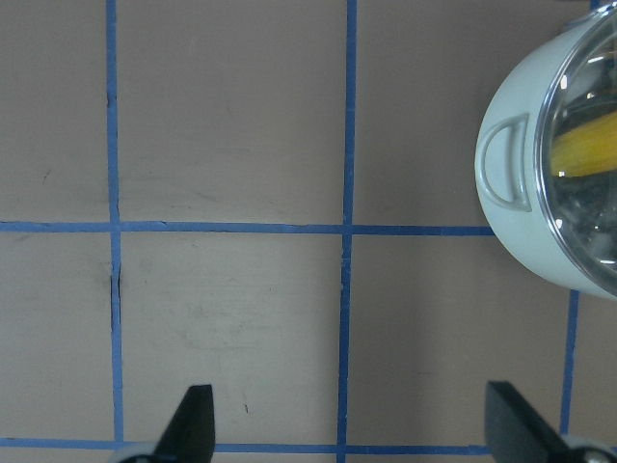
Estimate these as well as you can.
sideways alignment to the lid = Right 21.5 cm
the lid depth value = 38.1 cm
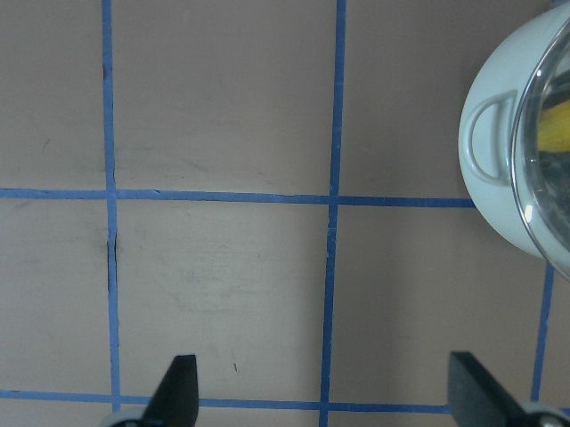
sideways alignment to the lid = Right 17.9 cm
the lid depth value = 30.4 cm
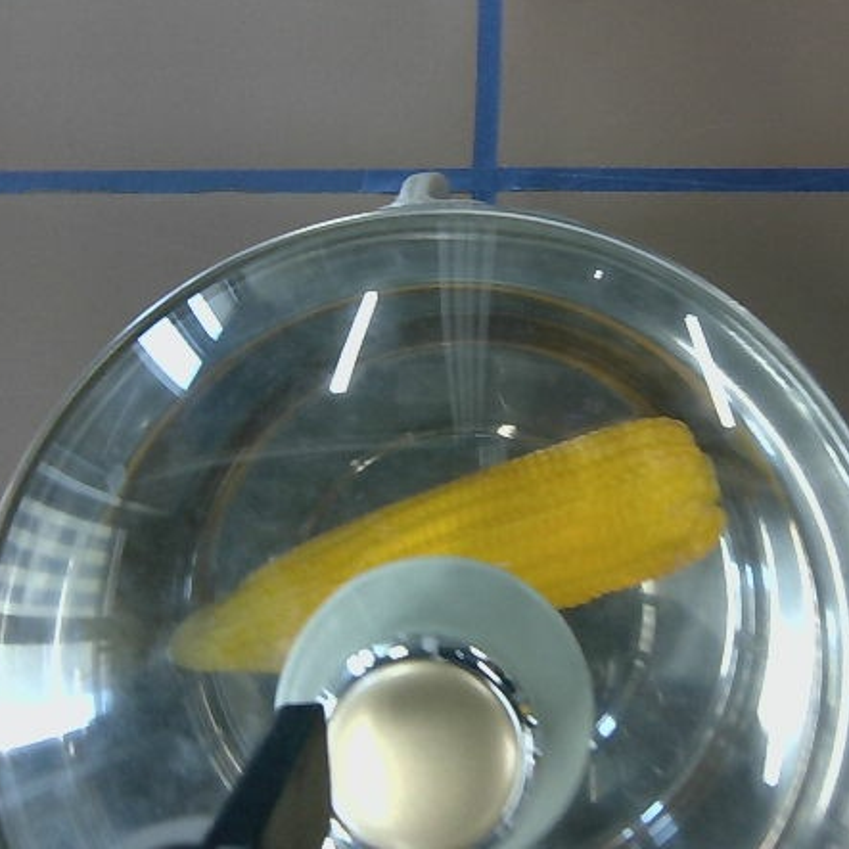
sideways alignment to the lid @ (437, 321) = Left 3.9 cm
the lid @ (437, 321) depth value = 26.9 cm
